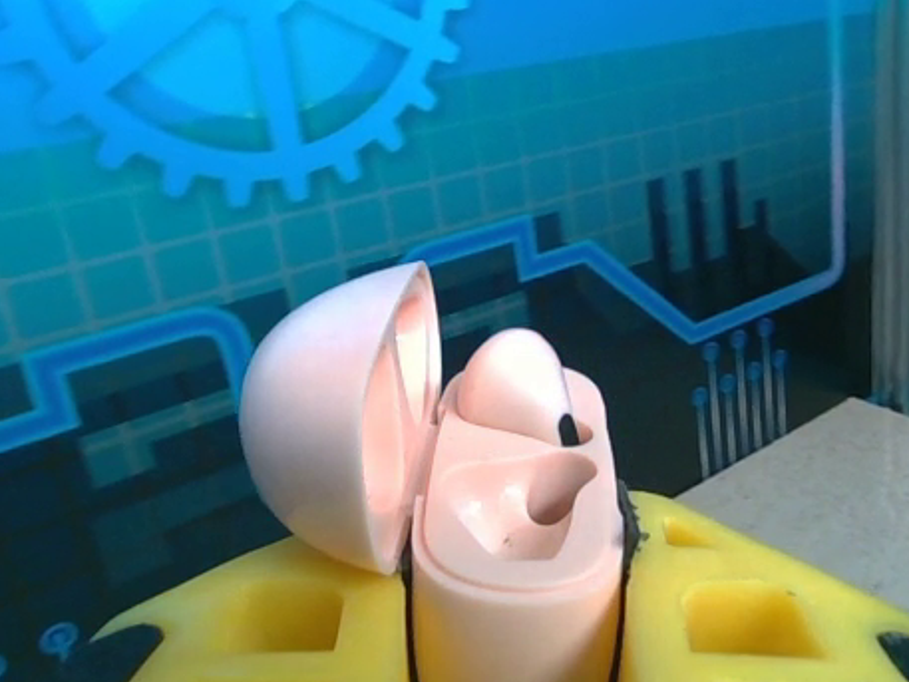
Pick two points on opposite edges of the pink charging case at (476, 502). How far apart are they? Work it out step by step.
Real span ≈ 4.7 cm
Edge pixels: (316, 298), (610, 674)
Span in pixels = √((610 − 316)² + (674 − 298)²) = 477 px
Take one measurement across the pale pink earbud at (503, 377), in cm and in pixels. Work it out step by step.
Real span ≈ 1.2 cm
Edge pixels: (467, 368), (567, 393)
Span in pixels = √((567 − 467)² + (393 − 368)²) = 103 px
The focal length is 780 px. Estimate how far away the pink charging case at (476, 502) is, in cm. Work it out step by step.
Distance from the camera = focal length × real span / span in pixels = 780 × 4.7 / 477 = 7.7 cm
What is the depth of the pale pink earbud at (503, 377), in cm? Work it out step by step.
Distance from the camera = focal length × real span / span in pixels = 780 × 1.2 / 103 = 9.1 cm
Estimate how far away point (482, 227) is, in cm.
56.0
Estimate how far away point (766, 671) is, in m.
0.06
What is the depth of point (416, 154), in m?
0.52
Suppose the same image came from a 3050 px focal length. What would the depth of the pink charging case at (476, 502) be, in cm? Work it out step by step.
Distance from the camera = focal length × real span / span in pixels = 3050 × 4.7 / 477 = 30.1 cm
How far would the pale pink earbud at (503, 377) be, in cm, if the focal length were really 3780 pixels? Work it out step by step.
Distance from the camera = focal length × real span / span in pixels = 3780 × 1.2 / 103 = 44.0 cm
